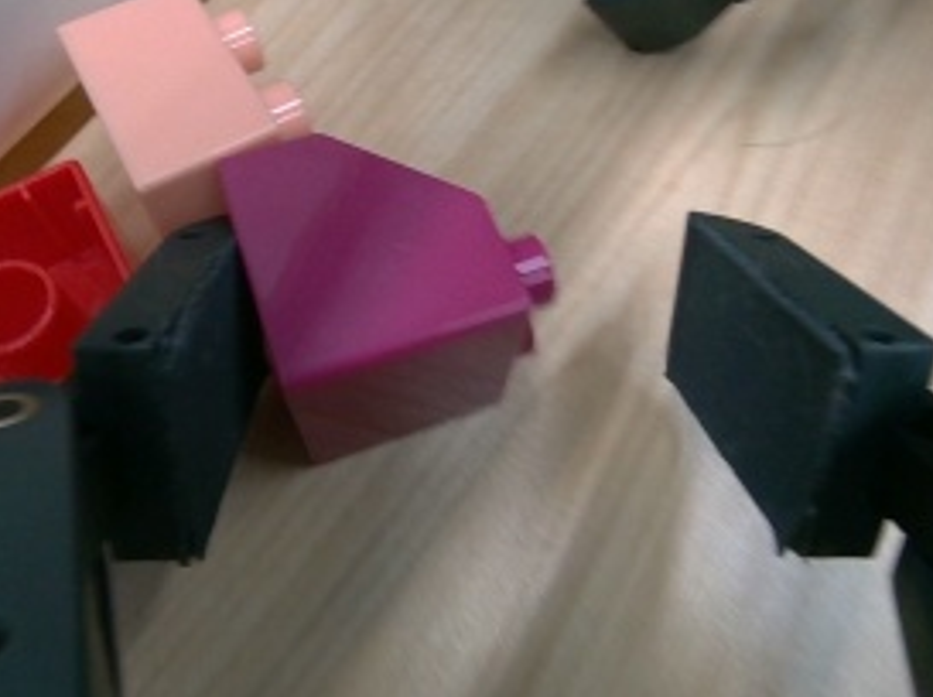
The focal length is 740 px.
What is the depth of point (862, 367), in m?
0.06
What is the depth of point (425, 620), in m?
0.10
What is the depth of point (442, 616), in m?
0.10
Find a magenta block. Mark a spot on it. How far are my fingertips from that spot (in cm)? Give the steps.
Where the fingertips would meet: pixel (455, 262), depth ~ 10.8 cm
Magenta block: pixel (394, 288), depth ~ 7.7 cm
Forward = object depth - fingertip depth = 7.7 - 10.8 = -3.1 cm
Right of the fingertips ~ -0.8 cm
Down from the fingertips ~ 0.4 cm
Distance = sqrt(forward**2 + right**2 + down**2) = sqrt((-3.1)**2 + (-0.8)**2 + 0.4**2) = 3.2 cm
